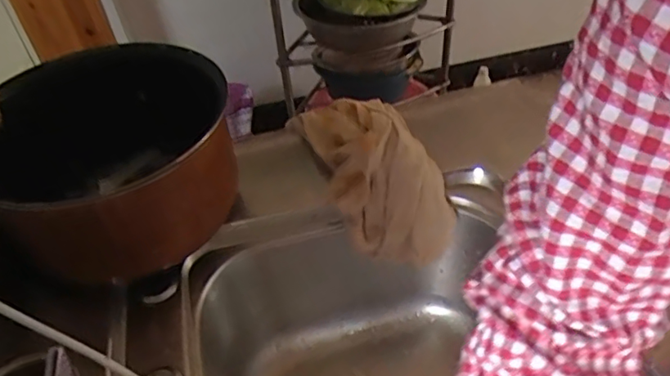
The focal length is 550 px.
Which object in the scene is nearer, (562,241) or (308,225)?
(562,241)

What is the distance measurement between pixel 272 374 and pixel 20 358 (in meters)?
0.274

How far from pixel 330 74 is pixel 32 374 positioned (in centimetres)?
107.2

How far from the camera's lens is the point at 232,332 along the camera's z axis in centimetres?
59.3

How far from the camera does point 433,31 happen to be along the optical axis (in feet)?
4.867

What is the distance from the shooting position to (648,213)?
25.1 centimetres

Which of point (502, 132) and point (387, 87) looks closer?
point (387, 87)

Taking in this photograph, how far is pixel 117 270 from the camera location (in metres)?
0.473

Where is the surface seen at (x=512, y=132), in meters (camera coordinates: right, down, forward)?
(0.644, -0.200, 2.014)

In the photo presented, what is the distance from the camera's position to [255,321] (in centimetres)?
60.2

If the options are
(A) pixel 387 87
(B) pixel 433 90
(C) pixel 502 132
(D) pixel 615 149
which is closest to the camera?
(D) pixel 615 149

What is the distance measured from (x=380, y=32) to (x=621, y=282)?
3.761 ft

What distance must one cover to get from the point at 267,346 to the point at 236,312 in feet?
0.209

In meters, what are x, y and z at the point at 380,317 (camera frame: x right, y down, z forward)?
(0.053, 0.152, 0.645)

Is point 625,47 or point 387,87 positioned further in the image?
point 387,87

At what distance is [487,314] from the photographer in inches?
13.66

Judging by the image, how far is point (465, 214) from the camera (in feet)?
1.889

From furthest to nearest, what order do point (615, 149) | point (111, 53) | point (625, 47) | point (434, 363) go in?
point (434, 363), point (111, 53), point (615, 149), point (625, 47)

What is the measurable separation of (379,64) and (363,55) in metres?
0.067

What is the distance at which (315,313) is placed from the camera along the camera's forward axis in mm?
634

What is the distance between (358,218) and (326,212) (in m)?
0.037

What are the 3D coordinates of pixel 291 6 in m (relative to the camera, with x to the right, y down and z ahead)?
(-0.107, -0.448, 1.375)

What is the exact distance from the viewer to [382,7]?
136.3cm
